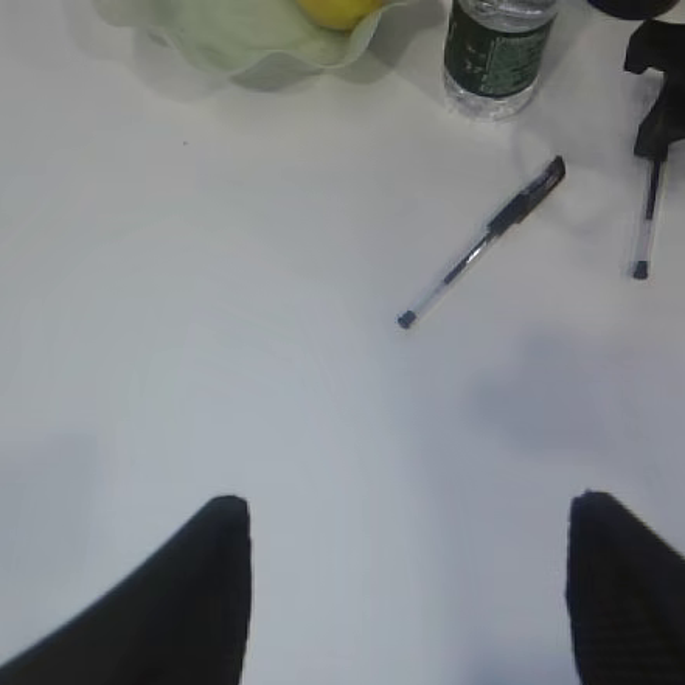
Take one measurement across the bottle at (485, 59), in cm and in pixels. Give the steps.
Actual size ≈ 5.7 cm
Endpoints: (445, 59), (541, 59)
Size in pixels = 541 - 445 = 96 px
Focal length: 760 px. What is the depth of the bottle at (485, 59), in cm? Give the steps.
Depth = focal length × actual size / size in pixels = 760 × 5.7 / 96 = 45.1 cm
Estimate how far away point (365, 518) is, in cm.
40.5
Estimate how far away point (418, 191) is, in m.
0.47
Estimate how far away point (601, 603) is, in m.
0.10
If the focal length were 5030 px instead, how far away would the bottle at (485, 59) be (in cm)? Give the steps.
Depth = focal length × actual size / size in pixels = 5030 × 5.7 / 96 = 298.7 cm
